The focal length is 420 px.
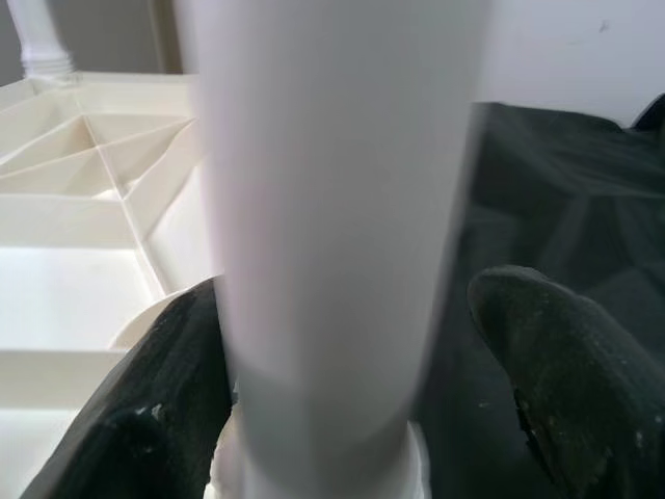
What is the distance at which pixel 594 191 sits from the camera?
32.7cm

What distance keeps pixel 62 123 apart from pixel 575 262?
467 mm

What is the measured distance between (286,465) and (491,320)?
0.049 m

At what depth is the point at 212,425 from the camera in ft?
0.224

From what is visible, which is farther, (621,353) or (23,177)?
(23,177)

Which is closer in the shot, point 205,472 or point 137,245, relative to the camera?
point 205,472

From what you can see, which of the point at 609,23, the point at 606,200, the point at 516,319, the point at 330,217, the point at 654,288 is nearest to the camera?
the point at 330,217

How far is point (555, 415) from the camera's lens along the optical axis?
6.6cm

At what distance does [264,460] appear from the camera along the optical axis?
0.075 metres

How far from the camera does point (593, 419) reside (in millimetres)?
59

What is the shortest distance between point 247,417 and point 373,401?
0.078 feet

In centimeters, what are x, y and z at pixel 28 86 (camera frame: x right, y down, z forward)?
(-33.8, -17.6, 47.0)

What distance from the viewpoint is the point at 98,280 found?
232 millimetres

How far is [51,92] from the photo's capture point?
46.3cm

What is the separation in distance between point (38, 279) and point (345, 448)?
23.1 cm

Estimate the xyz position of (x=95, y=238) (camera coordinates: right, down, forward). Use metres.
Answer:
(-0.142, -0.003, 0.252)

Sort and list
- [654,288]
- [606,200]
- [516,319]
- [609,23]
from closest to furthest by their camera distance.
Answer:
[516,319]
[654,288]
[606,200]
[609,23]

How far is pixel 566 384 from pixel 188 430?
0.190ft

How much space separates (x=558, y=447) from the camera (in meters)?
0.066

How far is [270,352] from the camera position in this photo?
6.0 centimetres

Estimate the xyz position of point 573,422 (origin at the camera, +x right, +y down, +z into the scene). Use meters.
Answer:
(0.036, 0.027, 0.063)

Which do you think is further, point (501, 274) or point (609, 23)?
point (609, 23)

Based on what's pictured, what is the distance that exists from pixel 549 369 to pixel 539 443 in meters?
0.013
